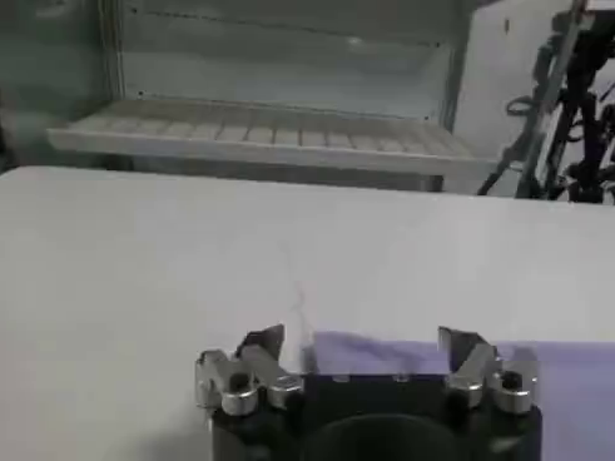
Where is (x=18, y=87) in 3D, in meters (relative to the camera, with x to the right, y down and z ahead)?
(-0.497, -0.247, 0.751)

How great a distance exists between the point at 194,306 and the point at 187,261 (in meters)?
0.056

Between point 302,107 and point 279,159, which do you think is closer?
point 279,159

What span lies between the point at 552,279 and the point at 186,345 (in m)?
0.285

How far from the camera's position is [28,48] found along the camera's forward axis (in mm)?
780

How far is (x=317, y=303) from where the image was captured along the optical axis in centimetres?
27.5

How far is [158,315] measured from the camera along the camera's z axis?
25.5 cm

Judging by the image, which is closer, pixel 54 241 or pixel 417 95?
pixel 54 241

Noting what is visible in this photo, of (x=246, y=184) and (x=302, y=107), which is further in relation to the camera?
(x=302, y=107)

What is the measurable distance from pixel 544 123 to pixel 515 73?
0.156 m

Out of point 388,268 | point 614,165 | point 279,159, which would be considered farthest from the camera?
point 614,165

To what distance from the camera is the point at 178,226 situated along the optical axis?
0.362m

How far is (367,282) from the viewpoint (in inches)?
11.88

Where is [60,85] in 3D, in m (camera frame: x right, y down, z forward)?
(-0.502, -0.296, 0.884)

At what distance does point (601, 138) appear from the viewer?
872 mm

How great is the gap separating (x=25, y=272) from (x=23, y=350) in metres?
0.082

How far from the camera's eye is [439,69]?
3.689 feet

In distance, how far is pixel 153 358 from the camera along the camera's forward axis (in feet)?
0.734

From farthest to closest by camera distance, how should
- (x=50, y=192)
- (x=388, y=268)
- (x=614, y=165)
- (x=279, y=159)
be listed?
(x=614, y=165)
(x=279, y=159)
(x=50, y=192)
(x=388, y=268)

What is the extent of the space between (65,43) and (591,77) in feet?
3.856

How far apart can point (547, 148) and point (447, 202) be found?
0.769m

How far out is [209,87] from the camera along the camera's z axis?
3.717 ft

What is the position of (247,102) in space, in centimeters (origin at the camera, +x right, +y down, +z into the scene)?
(-16.2, -35.2, 115.2)
